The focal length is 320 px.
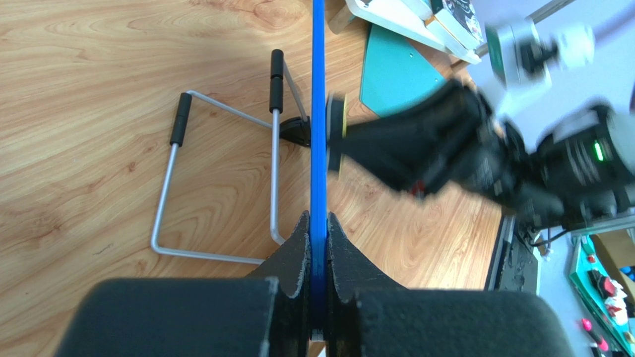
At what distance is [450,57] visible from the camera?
33.72 inches

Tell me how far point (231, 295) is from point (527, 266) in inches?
32.26

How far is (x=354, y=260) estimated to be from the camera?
3.82 inches

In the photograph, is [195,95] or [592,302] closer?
[195,95]

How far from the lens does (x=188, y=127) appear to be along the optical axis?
29.7 cm

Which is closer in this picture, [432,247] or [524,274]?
[432,247]

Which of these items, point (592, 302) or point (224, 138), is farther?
point (592, 302)

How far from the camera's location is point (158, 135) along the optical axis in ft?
0.906

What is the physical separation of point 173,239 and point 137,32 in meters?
0.197

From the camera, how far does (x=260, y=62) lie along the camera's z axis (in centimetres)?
38.8

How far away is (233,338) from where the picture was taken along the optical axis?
3.2cm

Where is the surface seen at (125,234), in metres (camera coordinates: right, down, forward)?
(-0.144, 0.039, 0.235)

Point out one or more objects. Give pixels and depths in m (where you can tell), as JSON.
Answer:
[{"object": "wire stand", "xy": [275, 171]}, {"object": "table", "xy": [90, 89], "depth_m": 0.252}]

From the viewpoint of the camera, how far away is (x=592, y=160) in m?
0.223

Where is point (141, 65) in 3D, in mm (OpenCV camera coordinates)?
(-163, -105, 287)

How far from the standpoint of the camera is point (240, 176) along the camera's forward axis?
315mm

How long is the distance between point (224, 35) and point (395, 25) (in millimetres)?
309

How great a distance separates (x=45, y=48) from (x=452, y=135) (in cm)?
31.6
